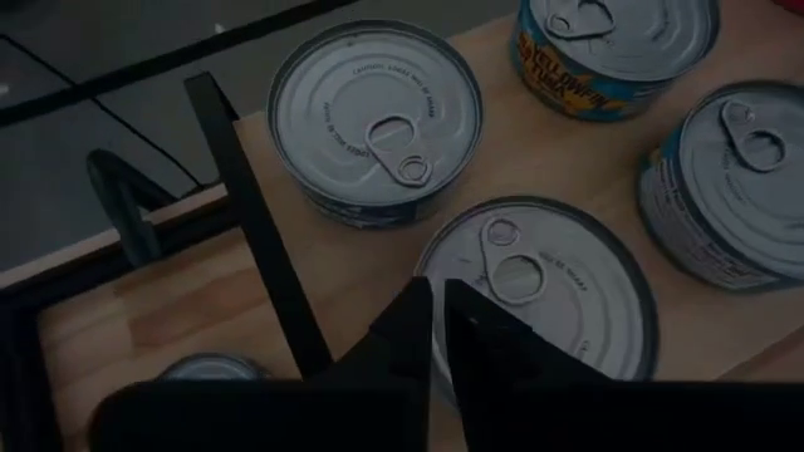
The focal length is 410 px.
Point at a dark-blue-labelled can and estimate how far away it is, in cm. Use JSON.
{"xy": [721, 180], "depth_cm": 15.8}
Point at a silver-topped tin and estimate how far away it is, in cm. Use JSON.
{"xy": [540, 258], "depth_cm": 14.5}
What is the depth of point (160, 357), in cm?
29.8
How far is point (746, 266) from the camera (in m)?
0.152
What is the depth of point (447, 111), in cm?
16.0
